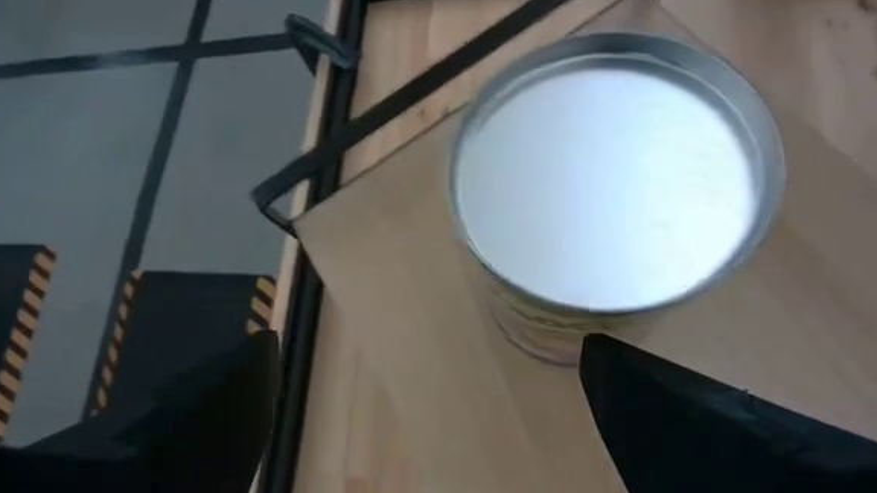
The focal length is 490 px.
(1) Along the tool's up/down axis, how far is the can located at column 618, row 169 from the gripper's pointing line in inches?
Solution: Up 1.6 inches.
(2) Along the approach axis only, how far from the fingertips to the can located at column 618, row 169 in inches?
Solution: About 0.4 inches.
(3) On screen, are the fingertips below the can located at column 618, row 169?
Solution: Yes.
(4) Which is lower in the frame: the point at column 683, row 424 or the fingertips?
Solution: The point at column 683, row 424.
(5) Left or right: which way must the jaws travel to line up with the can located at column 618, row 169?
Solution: Right.
